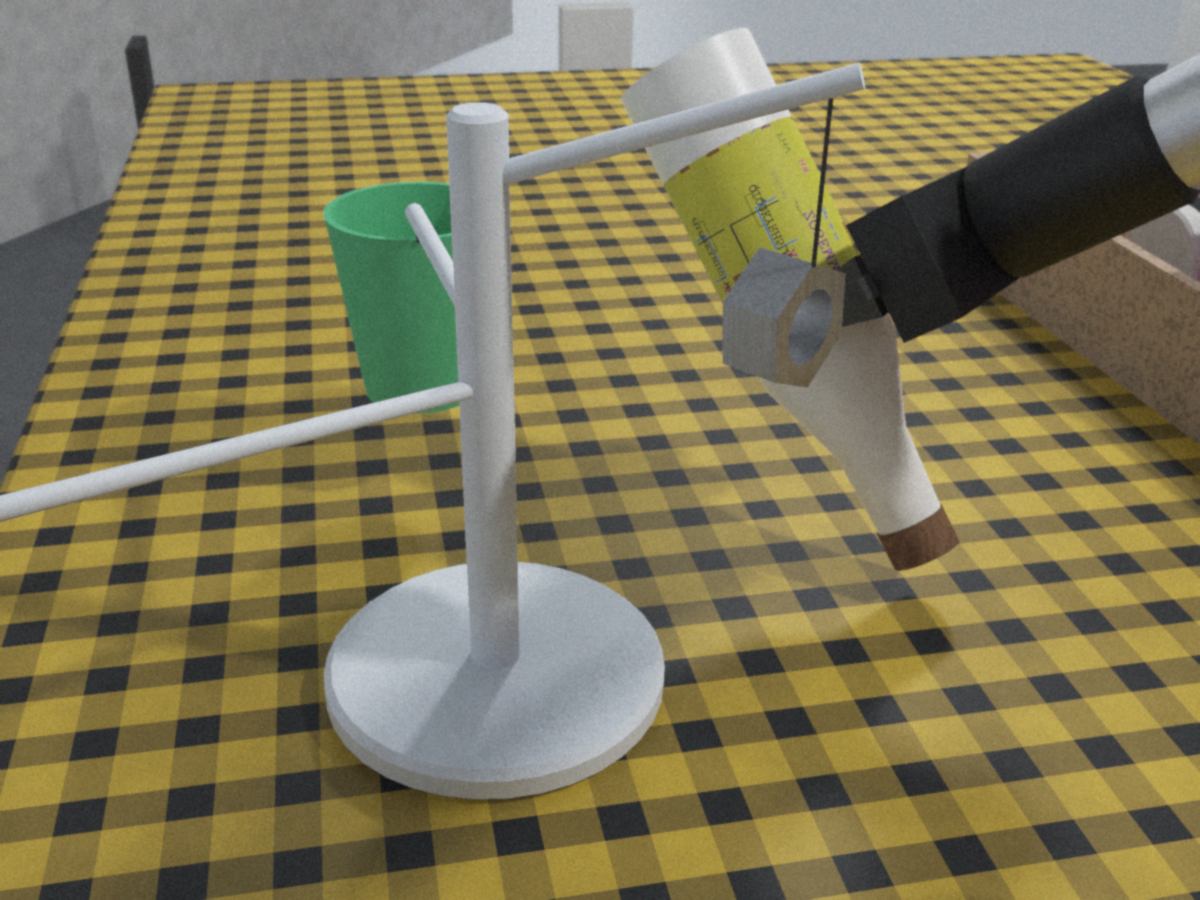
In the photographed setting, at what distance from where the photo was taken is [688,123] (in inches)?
14.73

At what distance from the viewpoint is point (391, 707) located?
467 mm

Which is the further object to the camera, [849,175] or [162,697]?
[849,175]

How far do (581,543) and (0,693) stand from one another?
0.811 feet

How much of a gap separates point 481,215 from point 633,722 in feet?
0.627

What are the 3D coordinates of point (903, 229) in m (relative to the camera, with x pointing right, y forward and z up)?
(0.105, 0.440, 0.076)

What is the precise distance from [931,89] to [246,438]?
1120 millimetres

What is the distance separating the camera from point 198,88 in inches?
50.60

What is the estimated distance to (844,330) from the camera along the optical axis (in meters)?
0.512

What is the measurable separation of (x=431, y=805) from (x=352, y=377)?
0.340 metres

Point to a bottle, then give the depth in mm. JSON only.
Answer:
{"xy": [775, 211], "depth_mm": 509}

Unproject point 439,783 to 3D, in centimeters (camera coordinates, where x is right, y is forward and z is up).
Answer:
(-5.6, 44.2, -11.5)

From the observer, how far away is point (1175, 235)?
778 millimetres

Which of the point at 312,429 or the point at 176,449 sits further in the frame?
the point at 176,449

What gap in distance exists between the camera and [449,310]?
55.5 centimetres

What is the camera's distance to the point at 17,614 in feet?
1.753

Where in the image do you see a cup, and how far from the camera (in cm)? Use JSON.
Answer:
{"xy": [395, 288], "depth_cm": 54.3}

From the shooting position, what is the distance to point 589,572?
0.566 m

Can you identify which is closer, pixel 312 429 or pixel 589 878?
pixel 312 429
